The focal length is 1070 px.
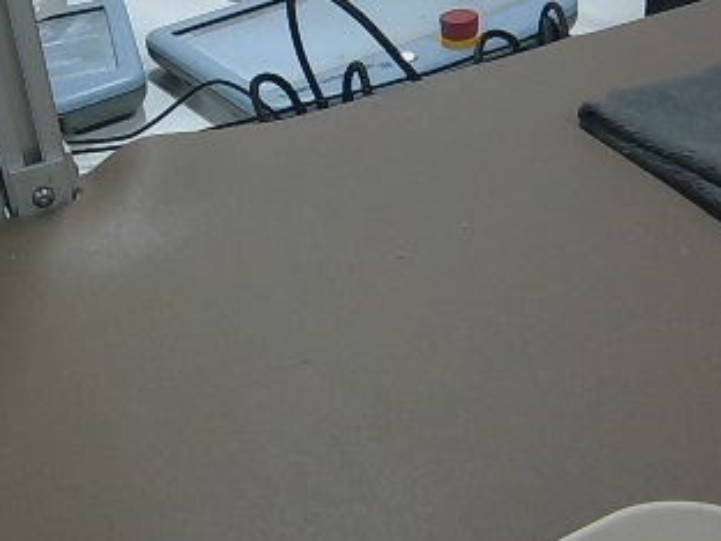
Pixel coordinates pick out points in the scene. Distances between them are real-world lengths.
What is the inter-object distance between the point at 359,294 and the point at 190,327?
6.6cm

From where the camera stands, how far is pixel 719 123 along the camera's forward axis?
1.620 ft

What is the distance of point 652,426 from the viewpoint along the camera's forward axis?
1.147 feet

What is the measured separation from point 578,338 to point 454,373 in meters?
0.05

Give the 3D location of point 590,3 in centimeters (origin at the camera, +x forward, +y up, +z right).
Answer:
(93.9, 22.9, 19.6)

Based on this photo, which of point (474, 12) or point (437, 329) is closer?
point (437, 329)

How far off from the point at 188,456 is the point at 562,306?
14.9cm

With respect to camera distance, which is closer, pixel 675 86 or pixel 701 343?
pixel 701 343

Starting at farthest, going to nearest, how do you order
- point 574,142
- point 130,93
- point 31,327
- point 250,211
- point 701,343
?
point 130,93 → point 574,142 → point 250,211 → point 31,327 → point 701,343

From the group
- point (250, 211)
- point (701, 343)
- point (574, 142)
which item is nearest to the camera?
point (701, 343)

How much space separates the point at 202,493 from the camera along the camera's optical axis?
0.33 meters

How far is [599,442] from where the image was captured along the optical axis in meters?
0.34

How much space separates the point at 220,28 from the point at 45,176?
44.1 cm

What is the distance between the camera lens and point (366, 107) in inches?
21.92

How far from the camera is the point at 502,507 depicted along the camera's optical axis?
32.3 cm

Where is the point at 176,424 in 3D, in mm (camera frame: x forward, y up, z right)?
(359, -52, -61)

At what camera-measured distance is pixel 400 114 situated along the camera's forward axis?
0.55 meters

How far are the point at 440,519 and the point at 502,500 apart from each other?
2.0 centimetres

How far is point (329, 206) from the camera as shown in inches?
18.66

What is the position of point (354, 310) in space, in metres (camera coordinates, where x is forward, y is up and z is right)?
(0.407, -0.015, -0.002)

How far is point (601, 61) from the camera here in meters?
0.59

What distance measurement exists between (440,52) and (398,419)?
486 millimetres

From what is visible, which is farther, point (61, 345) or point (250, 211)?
point (250, 211)
